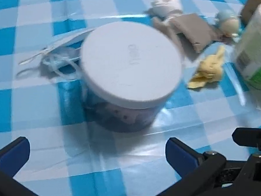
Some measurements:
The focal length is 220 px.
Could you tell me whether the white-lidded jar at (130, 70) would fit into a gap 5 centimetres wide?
no

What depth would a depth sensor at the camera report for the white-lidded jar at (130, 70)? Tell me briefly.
Roughly 18.3 centimetres from the viewpoint.

